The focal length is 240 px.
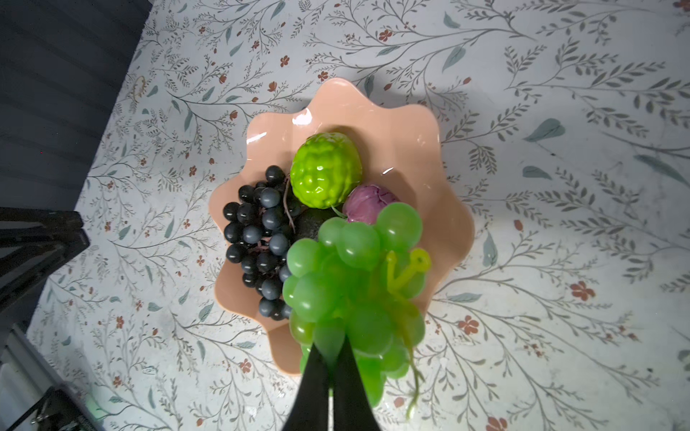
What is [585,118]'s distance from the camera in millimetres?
216

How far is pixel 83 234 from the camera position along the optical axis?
184 mm

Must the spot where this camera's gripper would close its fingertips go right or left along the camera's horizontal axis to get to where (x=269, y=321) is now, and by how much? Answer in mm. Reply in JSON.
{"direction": "left", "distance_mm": 61}

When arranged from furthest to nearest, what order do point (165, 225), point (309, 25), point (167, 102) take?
point (167, 102)
point (165, 225)
point (309, 25)

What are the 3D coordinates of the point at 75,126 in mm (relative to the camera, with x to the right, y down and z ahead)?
(-529, -161, 497)

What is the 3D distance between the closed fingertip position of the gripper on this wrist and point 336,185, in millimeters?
146

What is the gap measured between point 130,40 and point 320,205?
65.2 cm

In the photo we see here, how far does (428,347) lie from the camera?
22.7cm

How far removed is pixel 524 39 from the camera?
0.808ft

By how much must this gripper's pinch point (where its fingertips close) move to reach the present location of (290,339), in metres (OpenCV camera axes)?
(-0.037, 0.061, 0.129)

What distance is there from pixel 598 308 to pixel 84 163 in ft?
2.731

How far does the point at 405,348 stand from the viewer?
103 mm

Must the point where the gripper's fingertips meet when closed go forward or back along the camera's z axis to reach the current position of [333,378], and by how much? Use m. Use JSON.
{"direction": "back", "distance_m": 0.021}

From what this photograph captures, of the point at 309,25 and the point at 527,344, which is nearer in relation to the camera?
the point at 527,344

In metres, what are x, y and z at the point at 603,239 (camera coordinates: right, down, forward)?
(0.221, 0.023, 0.198)

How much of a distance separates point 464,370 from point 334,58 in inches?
14.25

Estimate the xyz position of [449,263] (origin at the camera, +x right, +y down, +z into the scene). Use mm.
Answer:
(88, 38, 182)

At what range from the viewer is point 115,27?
0.519 metres

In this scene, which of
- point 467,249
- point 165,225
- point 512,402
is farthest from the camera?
point 165,225

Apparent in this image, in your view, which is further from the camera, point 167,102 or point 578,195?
point 167,102

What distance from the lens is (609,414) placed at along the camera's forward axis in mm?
179

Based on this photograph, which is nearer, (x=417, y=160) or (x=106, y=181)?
(x=417, y=160)

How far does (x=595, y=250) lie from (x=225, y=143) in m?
0.435

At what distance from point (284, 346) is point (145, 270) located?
0.984ft

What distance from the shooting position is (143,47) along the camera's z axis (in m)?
0.500

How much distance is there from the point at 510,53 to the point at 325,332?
311 millimetres

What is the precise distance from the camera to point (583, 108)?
0.218 metres
